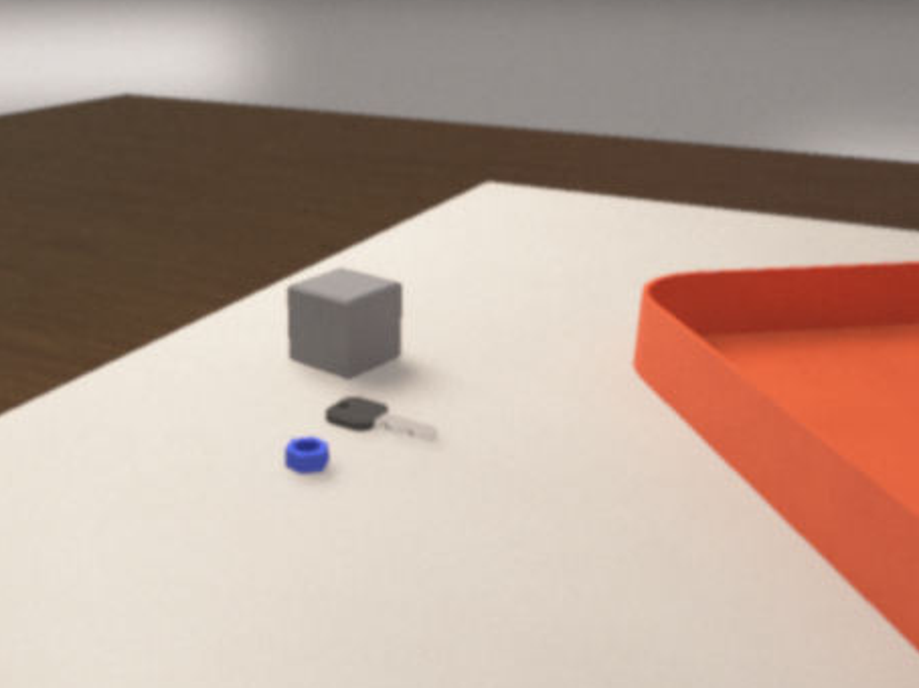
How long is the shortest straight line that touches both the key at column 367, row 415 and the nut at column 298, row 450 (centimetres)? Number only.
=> 2.1
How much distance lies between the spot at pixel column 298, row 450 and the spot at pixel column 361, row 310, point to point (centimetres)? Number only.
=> 7.6
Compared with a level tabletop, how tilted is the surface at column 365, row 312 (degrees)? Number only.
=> 90
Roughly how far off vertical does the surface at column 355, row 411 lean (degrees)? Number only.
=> 88
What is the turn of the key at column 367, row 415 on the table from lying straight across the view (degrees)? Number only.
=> 29
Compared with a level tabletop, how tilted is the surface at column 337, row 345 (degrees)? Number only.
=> 90
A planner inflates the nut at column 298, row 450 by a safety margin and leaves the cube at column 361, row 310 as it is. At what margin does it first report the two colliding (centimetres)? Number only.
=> 6.1
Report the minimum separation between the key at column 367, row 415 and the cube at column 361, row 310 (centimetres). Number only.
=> 2.1
